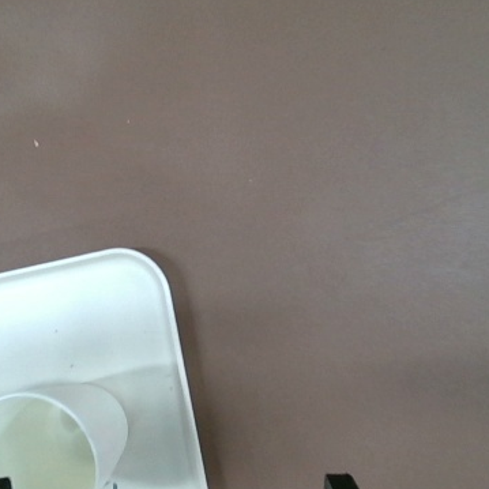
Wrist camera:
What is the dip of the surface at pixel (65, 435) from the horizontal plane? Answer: about 2°
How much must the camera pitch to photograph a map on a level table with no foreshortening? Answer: about 7°
